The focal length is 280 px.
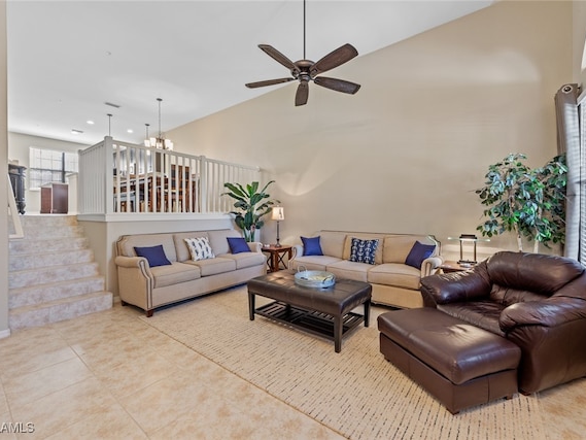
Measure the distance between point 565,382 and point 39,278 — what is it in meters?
5.63

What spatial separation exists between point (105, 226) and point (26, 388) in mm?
2323

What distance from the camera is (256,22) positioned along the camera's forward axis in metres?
3.82

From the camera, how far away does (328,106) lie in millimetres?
5205

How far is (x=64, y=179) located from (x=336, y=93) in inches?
399

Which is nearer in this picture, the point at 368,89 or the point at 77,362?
the point at 77,362

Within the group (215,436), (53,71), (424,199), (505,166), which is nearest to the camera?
(215,436)

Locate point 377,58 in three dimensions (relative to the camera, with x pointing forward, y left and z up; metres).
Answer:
(4.64, -1.41, 2.69)

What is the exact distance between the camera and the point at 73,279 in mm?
3856

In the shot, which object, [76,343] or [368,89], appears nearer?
[76,343]

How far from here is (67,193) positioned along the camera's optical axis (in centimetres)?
834

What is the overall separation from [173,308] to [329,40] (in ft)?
14.9

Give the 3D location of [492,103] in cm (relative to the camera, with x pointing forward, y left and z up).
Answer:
(366, -263, 153)

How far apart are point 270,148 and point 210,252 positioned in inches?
108

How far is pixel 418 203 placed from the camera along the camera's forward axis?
4245 millimetres

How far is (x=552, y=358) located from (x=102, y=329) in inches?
162

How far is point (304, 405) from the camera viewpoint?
1.91m

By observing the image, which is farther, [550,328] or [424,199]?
[424,199]

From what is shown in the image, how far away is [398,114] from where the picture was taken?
443 centimetres

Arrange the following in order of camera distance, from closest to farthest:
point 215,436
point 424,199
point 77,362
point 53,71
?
point 215,436 → point 77,362 → point 424,199 → point 53,71

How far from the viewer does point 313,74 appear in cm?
294

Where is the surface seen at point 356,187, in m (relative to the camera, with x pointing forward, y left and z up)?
(4.87, -1.12, 0.57)

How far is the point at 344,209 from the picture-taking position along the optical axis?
503 cm
